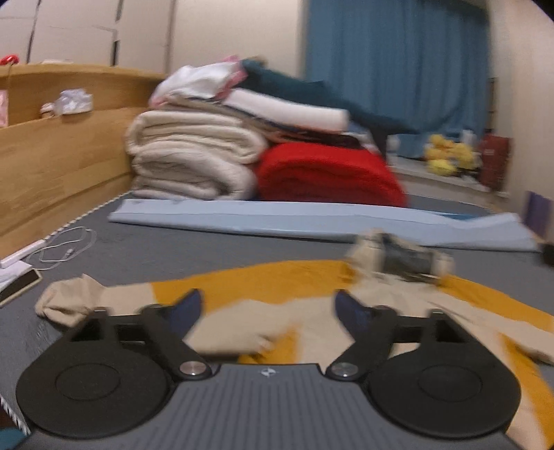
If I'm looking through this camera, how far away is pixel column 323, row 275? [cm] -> 57.5 centimeters
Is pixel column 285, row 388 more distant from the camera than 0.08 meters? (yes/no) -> no
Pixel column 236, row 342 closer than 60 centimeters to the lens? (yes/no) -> yes
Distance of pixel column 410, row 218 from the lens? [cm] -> 83.7 centimeters
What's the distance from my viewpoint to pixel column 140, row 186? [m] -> 1.023 meters
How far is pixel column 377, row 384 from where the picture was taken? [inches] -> 2.0 inches
